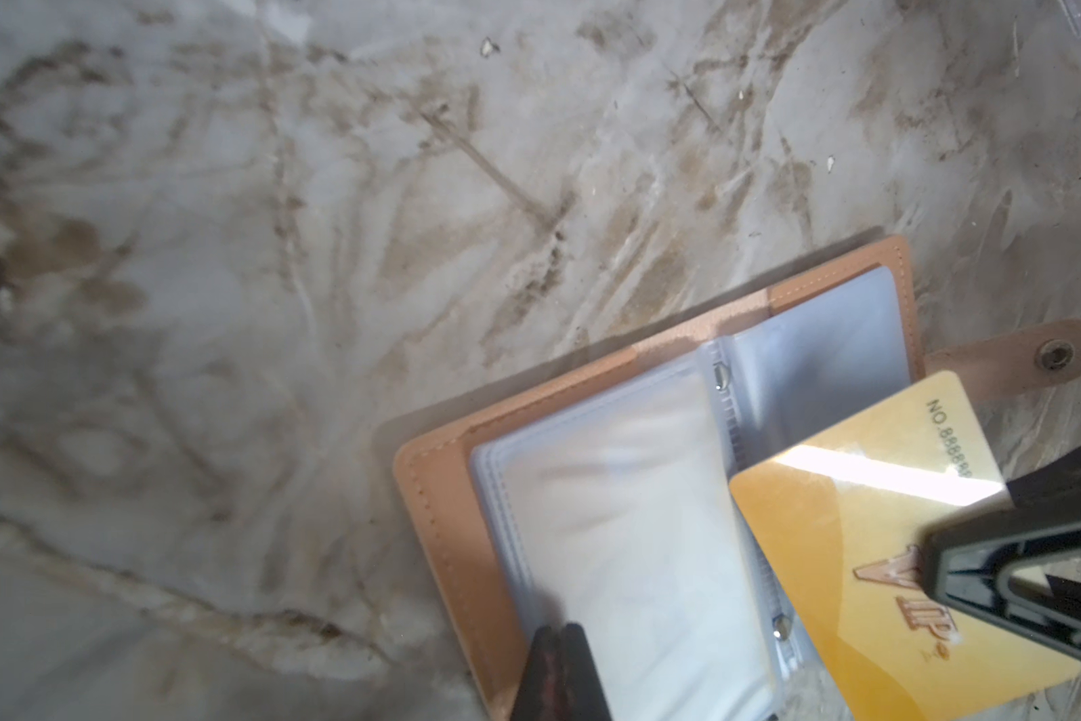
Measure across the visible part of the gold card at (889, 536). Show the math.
True span ≈ 8.1 cm
Edge pixels: (839, 423), (970, 714)
Span in the image = √((970 − 839)² + (714 − 423)²) = 319 px
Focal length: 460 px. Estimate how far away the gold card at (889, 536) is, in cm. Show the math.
Distance from the camera = focal length × true span / span in the image = 460 × 8.1 / 319 = 11.7 cm
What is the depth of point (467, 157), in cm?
9.3
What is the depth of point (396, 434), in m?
0.09
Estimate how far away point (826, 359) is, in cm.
13.1
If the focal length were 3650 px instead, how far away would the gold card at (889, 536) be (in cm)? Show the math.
Distance from the camera = focal length × true span / span in the image = 3650 × 8.1 / 319 = 92.7 cm
